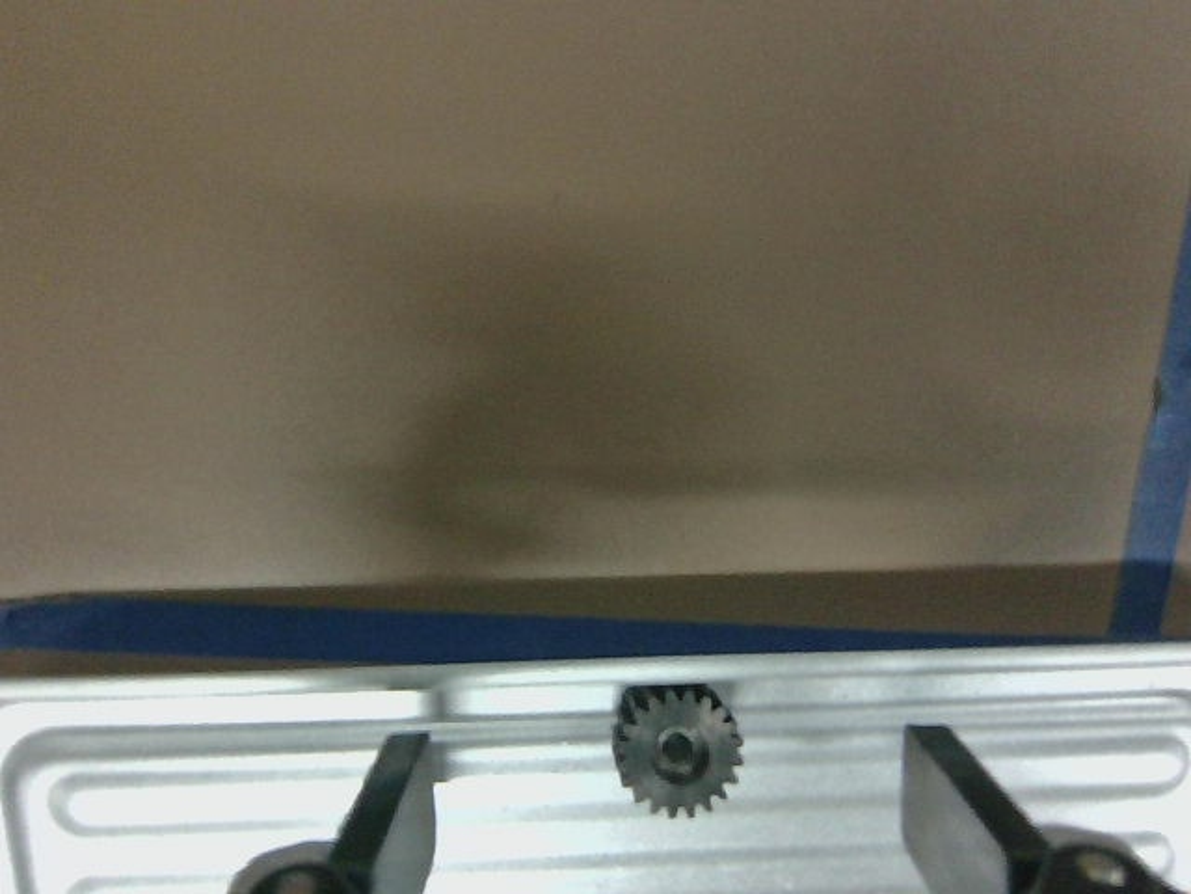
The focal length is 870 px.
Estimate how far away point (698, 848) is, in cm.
16.0
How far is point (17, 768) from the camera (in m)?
0.149
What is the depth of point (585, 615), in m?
0.152
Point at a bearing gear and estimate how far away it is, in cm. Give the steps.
Pixel: (676, 740)
Edge pixels: (615, 755), (740, 748)
Apparent size = sqrt((740 - 615)**2 + (755 - 748)**2) = 125 px
Real size ~ 2.1 cm
Distance from the camera = focal length * real size / apparent size = 870 * 2.1 / 125 = 14.6 cm
